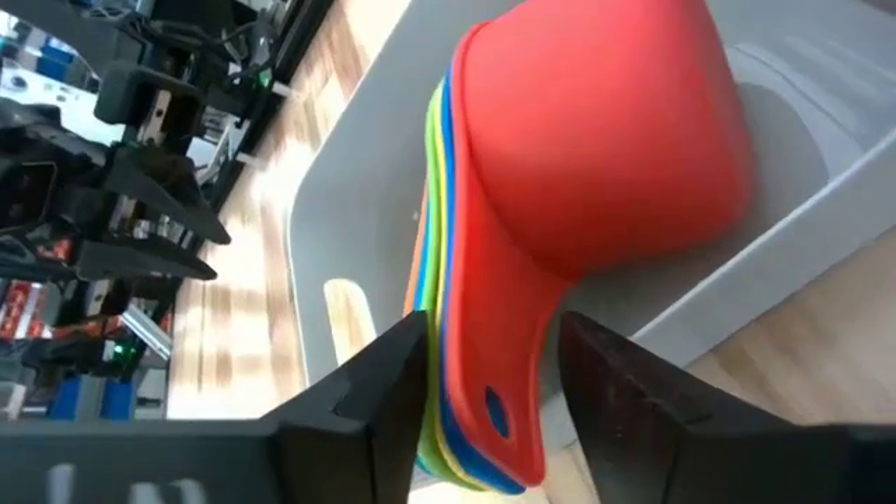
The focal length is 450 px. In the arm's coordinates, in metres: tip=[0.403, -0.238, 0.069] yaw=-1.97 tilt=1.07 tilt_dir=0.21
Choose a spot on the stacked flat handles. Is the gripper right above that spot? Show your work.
Stacked flat handles: pixel (493, 406)
Going straight down, the gripper lands at: (495, 332)
Error right in the picture ≈ 0.003 m
Error up in the picture ≈ -0.018 m
Picture right, in the arm's axes = (cos(yaw), sin(yaw)) = (cos(-1.97), sin(-1.97)) = (-0.389, -0.921)
Picture up, in the arm's axes = (-sin(yaw), cos(yaw)) = (0.921, -0.389)
Move = error right · picture right + error up · picture up = 0.003 · (-0.389, -0.921) + (-0.018) · (0.921, -0.389) = (-0.018, 0.004) m
Goal = tip + move = (0.403, -0.238) + (-0.018, 0.004) = (0.385, -0.234) m
Distance to move = √((-0.018)² + 0.004²) = 0.018 m
Lined up (within 0.02 m)? 0.018 < 0.02, so yes
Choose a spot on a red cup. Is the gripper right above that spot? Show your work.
Red cup: pixel (602, 154)
Going straight down, the gripper lands at: (495, 332)
Error right in the picture ≈ 0.036 m
Error up in the picture ≈ 0.031 m
Picture right, in the arm's axes = (cos(yaw), sin(yaw)) = (cos(-1.97), sin(-1.97)) = (-0.389, -0.921)
Picture up, in the arm's axes = (-sin(yaw), cos(yaw)) = (0.921, -0.389)
Move = error right · picture right + error up · picture up = 0.036 · (-0.389, -0.921) + 0.031 · (0.921, -0.389) = (0.015, -0.045) m
Goal = tip + move = (0.403, -0.238) + (0.015, -0.045) = (0.418, -0.283) m
Distance to move = √(0.015² + (-0.045)²) = 0.047 m
Lined up (within 0.02 m)? 0.047 ≥ 0.02, so no
